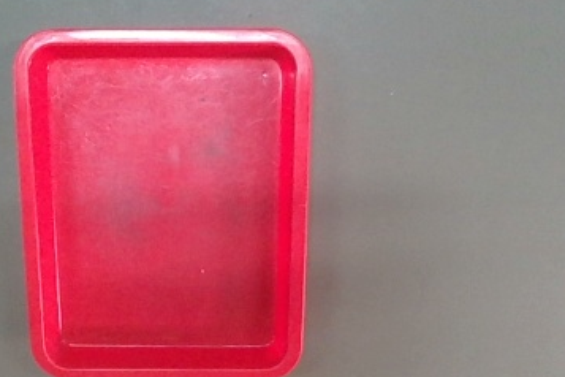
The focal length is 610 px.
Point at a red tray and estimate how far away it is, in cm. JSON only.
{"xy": [162, 140], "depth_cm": 58.2}
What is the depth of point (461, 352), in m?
0.625
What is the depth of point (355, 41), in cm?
56.2
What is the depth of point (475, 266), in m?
0.606
